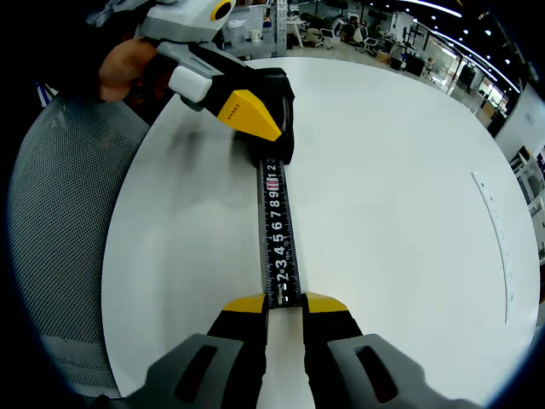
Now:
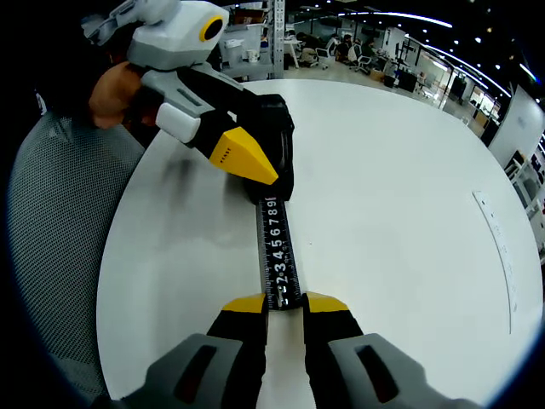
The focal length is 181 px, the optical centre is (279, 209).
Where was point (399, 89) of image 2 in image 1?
[406, 72]
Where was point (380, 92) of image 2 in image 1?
[385, 73]
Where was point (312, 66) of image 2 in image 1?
[316, 46]
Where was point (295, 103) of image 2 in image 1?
[297, 79]
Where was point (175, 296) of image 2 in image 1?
[181, 254]
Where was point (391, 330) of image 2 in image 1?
[388, 291]
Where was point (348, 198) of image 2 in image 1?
[347, 164]
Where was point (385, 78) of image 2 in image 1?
[392, 61]
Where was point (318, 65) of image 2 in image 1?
[323, 45]
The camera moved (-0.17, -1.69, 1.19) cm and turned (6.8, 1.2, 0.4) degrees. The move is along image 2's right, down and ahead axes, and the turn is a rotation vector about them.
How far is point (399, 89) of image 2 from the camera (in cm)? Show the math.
Same point in image 1: (406, 72)
Lens distortion: too large to triangulate
Depth ≈ 276.1 cm
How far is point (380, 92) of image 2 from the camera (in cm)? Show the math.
Same point in image 1: (385, 73)
Lens distortion: too large to triangulate
Depth ≈ 41.4 cm
